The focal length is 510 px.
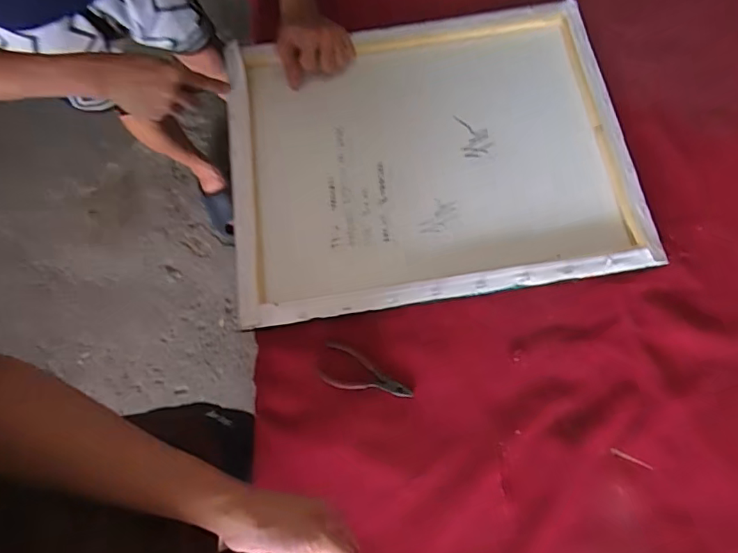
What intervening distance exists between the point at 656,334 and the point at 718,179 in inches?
10.05

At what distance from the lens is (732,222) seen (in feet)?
2.083

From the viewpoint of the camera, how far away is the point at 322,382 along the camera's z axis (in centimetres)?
59.0

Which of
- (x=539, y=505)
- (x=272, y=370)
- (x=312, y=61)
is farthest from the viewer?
(x=312, y=61)

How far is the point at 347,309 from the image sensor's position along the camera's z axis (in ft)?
1.966

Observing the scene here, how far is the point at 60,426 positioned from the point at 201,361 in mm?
992

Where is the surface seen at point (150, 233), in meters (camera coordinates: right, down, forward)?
(-0.607, -0.121, 1.459)

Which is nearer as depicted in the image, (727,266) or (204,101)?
(727,266)

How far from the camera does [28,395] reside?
1.315 ft

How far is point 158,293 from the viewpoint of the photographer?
143.7cm

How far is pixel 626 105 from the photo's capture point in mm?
676

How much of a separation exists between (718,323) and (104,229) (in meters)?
1.497

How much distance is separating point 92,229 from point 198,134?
0.406 metres

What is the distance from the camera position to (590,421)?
1.808ft

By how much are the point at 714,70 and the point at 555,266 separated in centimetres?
41.4

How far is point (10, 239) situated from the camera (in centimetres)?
155.8

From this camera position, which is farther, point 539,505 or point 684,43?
point 684,43

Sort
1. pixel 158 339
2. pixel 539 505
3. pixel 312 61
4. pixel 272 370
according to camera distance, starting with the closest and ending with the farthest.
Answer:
pixel 539 505 → pixel 272 370 → pixel 312 61 → pixel 158 339

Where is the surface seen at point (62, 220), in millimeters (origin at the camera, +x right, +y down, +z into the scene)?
(-886, -163, 1536)

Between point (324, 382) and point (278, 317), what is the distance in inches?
3.65

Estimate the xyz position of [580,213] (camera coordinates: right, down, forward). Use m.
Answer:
(0.259, -0.078, 0.606)

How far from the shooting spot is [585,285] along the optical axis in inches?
23.16

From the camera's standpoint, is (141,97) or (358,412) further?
(141,97)
